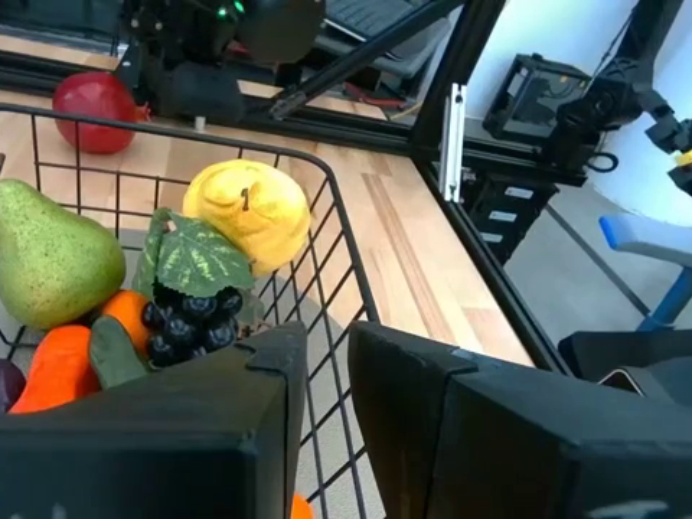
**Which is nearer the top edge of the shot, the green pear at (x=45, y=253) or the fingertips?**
The green pear at (x=45, y=253)

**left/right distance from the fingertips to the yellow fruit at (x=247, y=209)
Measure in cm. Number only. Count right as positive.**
-3.3

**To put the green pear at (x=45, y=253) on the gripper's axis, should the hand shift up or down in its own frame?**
down

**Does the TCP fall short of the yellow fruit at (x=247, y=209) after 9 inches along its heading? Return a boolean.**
False

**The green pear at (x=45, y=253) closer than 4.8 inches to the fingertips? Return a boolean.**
False

